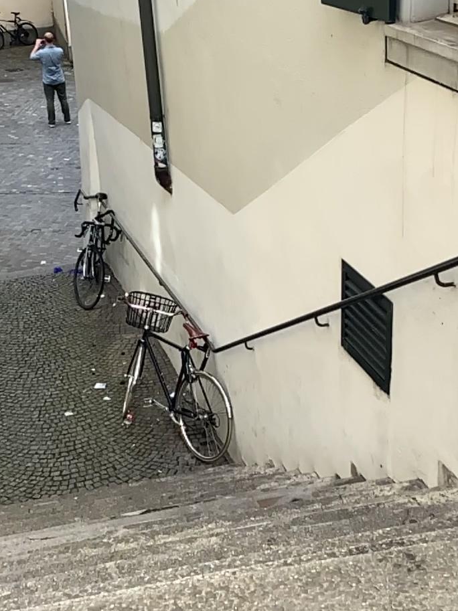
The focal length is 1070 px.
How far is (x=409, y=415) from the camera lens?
463cm

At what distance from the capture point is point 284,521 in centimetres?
360

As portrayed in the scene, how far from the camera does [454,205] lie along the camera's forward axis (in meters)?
3.94

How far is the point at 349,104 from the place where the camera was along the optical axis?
4614 millimetres

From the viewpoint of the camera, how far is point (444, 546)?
2499mm

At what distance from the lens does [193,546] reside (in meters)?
3.28

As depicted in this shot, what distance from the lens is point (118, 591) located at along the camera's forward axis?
2.50m

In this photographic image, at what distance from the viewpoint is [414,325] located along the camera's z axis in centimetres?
447
